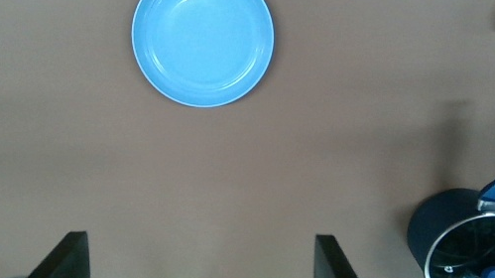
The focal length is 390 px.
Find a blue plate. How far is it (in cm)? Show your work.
Pixel: (202, 33)
Edges: (132, 35), (273, 35)
Size in pixels = 273 − 132 = 141 px
Physical size ≈ 19.8 cm
Depth = focal length × physical size ÷ size in pixels = 390 × 19.8 ÷ 141 = 54.8 cm
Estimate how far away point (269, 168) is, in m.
0.613
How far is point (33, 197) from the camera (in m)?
0.643
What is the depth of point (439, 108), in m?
0.577
